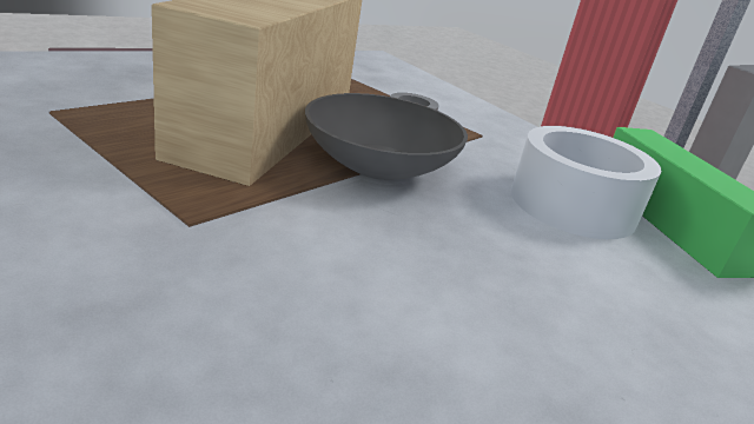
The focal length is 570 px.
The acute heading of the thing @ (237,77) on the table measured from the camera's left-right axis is 74°.
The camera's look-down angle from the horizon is 28°.
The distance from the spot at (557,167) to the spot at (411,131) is 134 millimetres.
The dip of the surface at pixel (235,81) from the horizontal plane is 90°.
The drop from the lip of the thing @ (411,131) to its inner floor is 33 millimetres.
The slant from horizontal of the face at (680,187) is 90°.
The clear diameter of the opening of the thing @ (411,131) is 120 millimetres.
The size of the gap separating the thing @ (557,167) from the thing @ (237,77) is 174 millimetres.
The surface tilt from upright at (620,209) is 0°.
